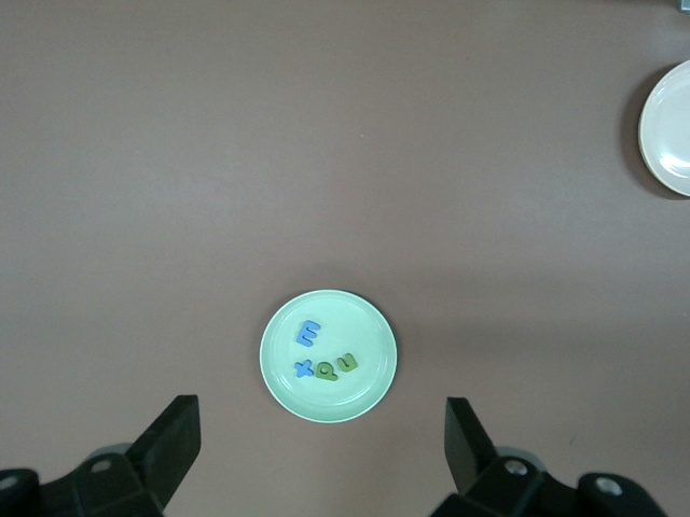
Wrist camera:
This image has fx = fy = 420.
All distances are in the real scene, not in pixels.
**Question:** How much is the distance from the spot at pixel 473,129 to the spot at pixel 610,263?
**Answer:** 28.9 cm.

**Question:** Are the camera and the spot at pixel 222,81 less than 40 cm apart?
**Answer:** No.

**Question:** Tell me if the spot at pixel 610,263 is nearer to the camera than 27 cm.
**Answer:** No.

**Question:** Determine whether the spot at pixel 473,129 is positioned at a distance of less than 200 cm from the camera.
**Answer:** Yes.

**Question:** From the viewpoint of this shot, is the spot at pixel 632,467 under 110 cm away?
**Answer:** Yes.

**Question:** The spot at pixel 417,125 — depth?
**Answer:** 60.5 cm.

**Question:** Tell me the distance between the spot at pixel 417,125 and the spot at pixel 51,383.
**Answer:** 67.6 cm.

